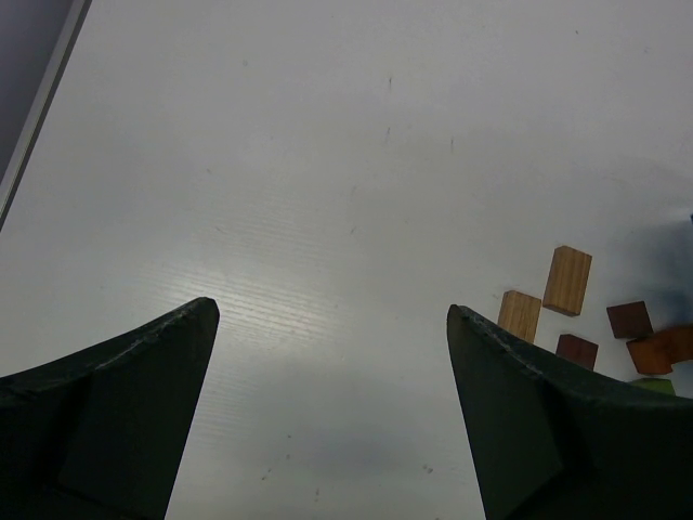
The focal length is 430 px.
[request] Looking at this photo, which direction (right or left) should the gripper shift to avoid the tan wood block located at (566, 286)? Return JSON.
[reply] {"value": "left"}
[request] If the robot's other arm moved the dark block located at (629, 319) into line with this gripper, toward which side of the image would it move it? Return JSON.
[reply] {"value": "left"}
